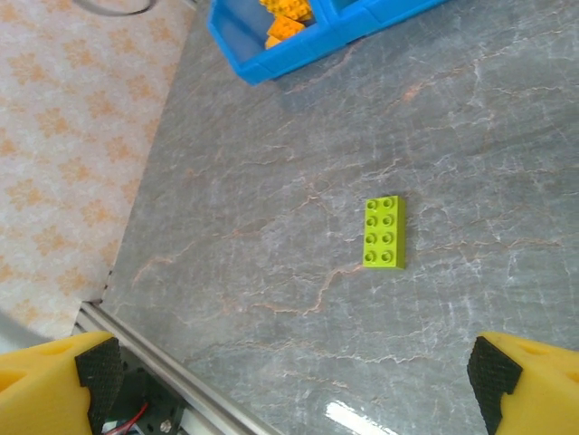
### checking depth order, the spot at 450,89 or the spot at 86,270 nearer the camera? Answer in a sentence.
The spot at 450,89 sits closer.

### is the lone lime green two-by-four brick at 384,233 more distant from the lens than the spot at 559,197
yes

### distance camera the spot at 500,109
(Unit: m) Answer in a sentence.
I'd estimate 0.295 m.

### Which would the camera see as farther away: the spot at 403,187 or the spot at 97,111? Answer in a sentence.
The more distant is the spot at 97,111.

